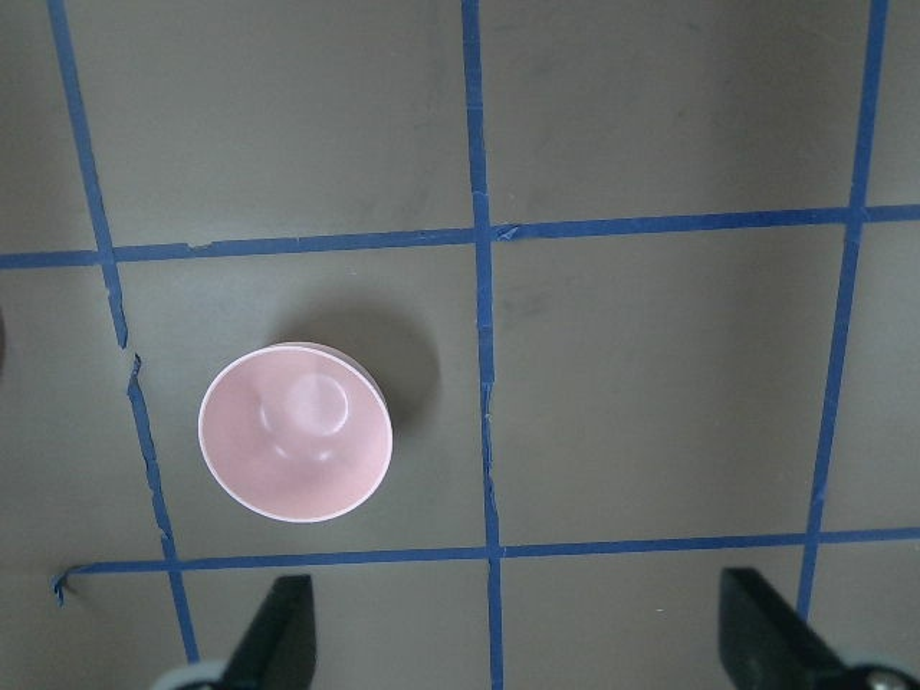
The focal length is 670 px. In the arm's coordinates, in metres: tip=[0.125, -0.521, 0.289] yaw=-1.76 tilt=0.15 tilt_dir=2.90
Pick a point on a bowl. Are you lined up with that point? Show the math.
Bowl: at (295, 430)
Where the gripper would land: (486, 324)
Gap right in the image ≈ -0.135 m
Gap up in the image ≈ -0.074 m
Image right, in the arm's axes = (cos(yaw), sin(yaw)) = (cos(-1.76), sin(-1.76)) = (-0.188, -0.982)
Image up, in the arm's axes = (-sin(yaw), cos(yaw)) = (0.982, -0.188)
Move = gap right × image right + gap up × image up = -0.135 × (-0.188, -0.982) + (-0.074) × (0.982, -0.188) = (-0.047, 0.146) m
Goal = tip + move = (0.125, -0.521) + (-0.047, 0.146) = (0.078, -0.375) m
Distance to move = √((-0.047)² + 0.146²) = 0.153 m
Lined up (within 0.02 m)? 0.153 ≥ 0.02, so no
